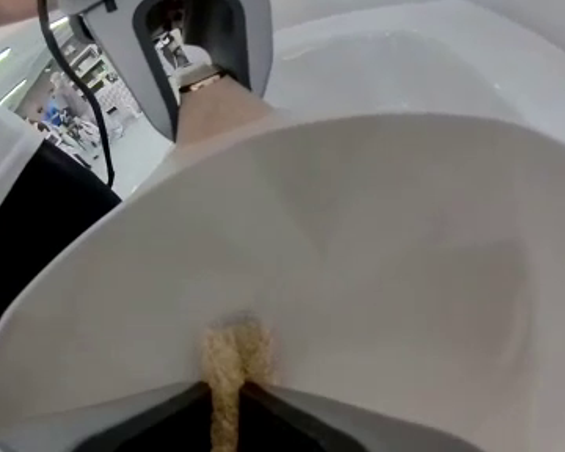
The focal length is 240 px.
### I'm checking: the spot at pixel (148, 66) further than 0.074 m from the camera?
yep

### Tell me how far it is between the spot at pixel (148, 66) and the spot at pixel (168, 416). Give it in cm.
Roughly 16.8 cm in a straight line.

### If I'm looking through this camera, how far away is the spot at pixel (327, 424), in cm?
5.8 cm or so.

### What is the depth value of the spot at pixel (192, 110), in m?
Somewhere near 0.129 m.

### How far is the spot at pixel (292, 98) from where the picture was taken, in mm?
The spot at pixel (292, 98) sits about 318 mm away.

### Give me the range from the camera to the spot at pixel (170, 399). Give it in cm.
Roughly 7.0 cm from the viewpoint.

